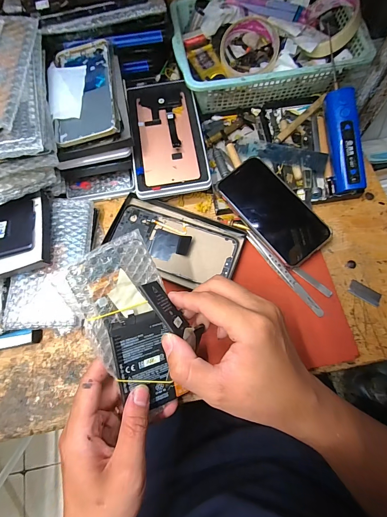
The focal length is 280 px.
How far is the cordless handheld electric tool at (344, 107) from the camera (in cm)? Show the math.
Opposite edges: (330, 37), (351, 193)
Actual size parallel to the image plane ≈ 20.9 cm
Apparent size = √((351 − 330)² + (193 − 37)²) = 157 px
Distance = focal length × actual size / apparent size = 280 × 20.9 / 157 = 37.3 cm
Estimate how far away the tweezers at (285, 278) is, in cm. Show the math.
Opposite edges: (248, 235), (322, 316)
Actual size parallel to the image plane ≈ 13.7 cm
Apparent size = √((322 − 248)² + (316 − 235)²) = 110 px
Distance = focal length × actual size / apparent size = 280 × 13.7 / 110 = 34.9 cm
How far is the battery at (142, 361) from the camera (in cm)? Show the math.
Opposite edges: (132, 314), (152, 411)
Actual size parallel to the image plane ≈ 9.0 cm
Apparent size = √((152 − 132)² + (411 − 314)²) = 99 px
Distance = focal length × actual size / apparent size = 280 × 9.0 / 99 = 25.5 cm
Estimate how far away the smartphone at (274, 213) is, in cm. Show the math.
Opposite edges: (232, 171), (314, 253)
Actual size parallel to the image plane ≈ 14.9 cm
Apparent size = √((314 − 232)² + (253 − 171)²) = 116 px
Distance = focal length × actual size / apparent size = 280 × 14.9 / 116 = 36.0 cm
